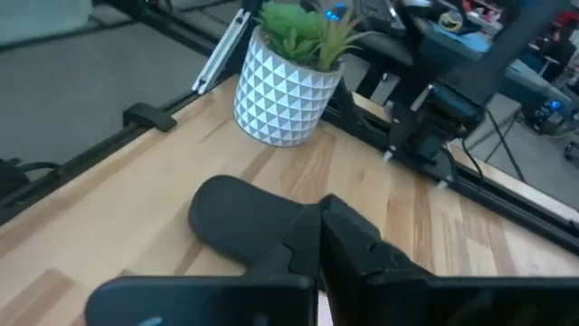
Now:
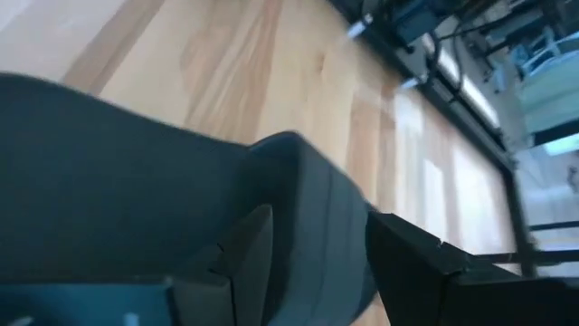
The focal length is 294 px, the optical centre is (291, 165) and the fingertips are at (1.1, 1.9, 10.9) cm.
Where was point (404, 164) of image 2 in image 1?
[442, 239]
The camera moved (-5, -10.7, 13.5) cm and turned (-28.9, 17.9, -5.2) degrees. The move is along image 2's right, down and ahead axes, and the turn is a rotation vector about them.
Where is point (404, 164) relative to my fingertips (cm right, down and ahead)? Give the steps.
In image 1: (442, 239)
Lens distortion: small
Without the rotation = (442, 239) rotated by (28.9, -17.9, 5.2) degrees = (337, 95)
Parallax in y = 95 - 164 = -69 px
Pixels from centre = 95 - 165 = -70 px
Depth = (focal length * move down - pixels from centre * move ahead) / parallax = (294 * (-10.7) - (-70) * 13.5) / (-69) = (-3145.8 - (-945)) / (-69) = -2200.8 / (-69) = 31.9 cm
Right of the camera = (x - centre x) * depth / focal length = (404 - 291) * 31.9 / 294 = 12.3 cm
Down from the camera = (y - centre y) * depth / focal length = (164 - 165) * 31.9 / 294 = -0.1 cm
From the fingertips = (right, down, depth) - fingertips = (12.3, -0.1, 31.9) - (1.1, 1.9, 10.9) = (11.2, -2.0, 21.0) cm
Between the fingers? no
